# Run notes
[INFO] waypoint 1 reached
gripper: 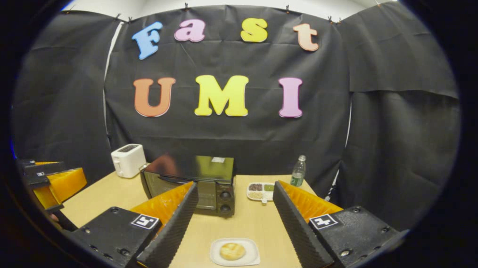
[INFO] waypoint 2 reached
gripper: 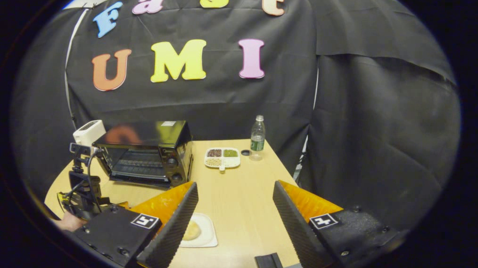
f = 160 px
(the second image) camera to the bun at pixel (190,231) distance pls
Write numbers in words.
Thirty centimetres
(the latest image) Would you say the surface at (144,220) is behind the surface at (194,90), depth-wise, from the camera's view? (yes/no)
No
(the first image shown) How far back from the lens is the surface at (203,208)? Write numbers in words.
Fifty centimetres
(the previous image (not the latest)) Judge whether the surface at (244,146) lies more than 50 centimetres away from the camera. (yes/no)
Yes
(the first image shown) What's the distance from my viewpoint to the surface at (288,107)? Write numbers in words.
Ninety-seven centimetres
